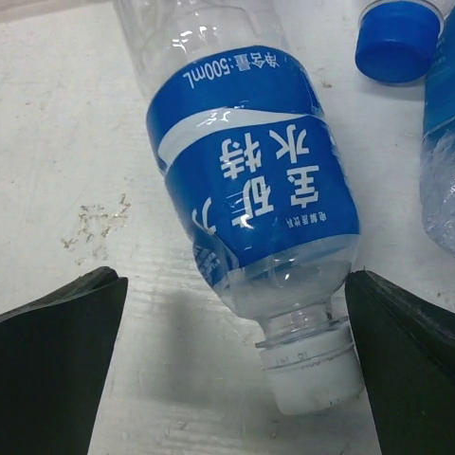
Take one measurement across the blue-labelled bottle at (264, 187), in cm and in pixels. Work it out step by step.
True span ~ 5.2 cm
Opposite edges: (180, 219), (338, 160)
Apparent span = sqrt((338 - 180)**2 + (219 - 160)**2) = 169 px
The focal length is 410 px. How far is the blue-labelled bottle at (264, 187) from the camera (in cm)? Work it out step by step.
Distance = focal length * true span / apparent span = 410 * 5.2 / 169 = 12.6 cm
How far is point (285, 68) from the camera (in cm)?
13.0
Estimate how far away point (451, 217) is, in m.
0.124
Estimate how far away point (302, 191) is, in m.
0.117
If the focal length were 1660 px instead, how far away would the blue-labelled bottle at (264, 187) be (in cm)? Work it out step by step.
Distance = focal length * true span / apparent span = 1660 * 5.2 / 169 = 51.1 cm
